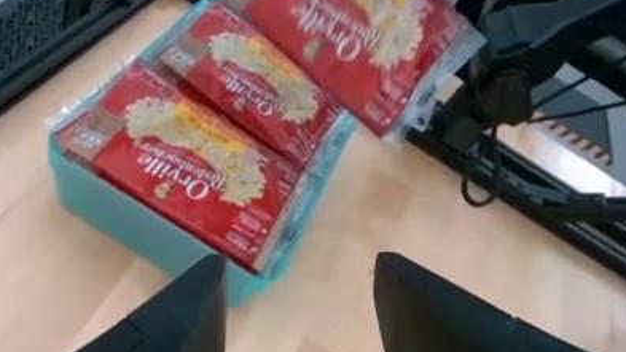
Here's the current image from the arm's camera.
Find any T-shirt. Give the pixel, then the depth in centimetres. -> not found
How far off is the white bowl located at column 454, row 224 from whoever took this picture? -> white bowl not visible
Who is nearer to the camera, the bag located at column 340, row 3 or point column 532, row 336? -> point column 532, row 336
